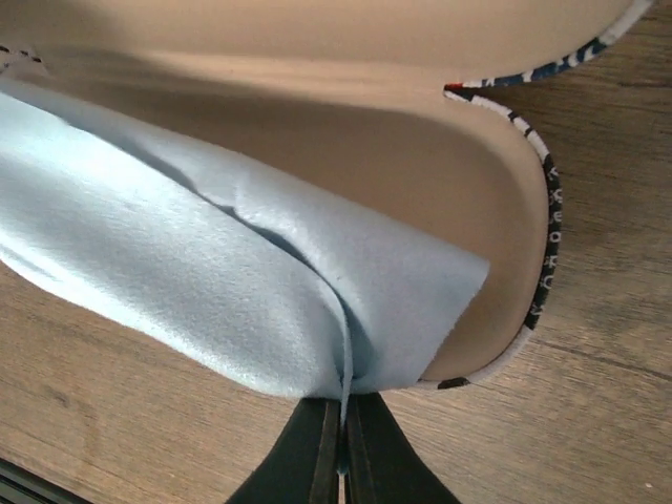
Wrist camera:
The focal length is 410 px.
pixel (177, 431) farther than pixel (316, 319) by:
11.0 cm.
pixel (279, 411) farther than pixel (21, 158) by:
7.3 cm.
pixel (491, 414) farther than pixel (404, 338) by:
4.9 cm.
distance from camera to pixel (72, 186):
8.0 cm.
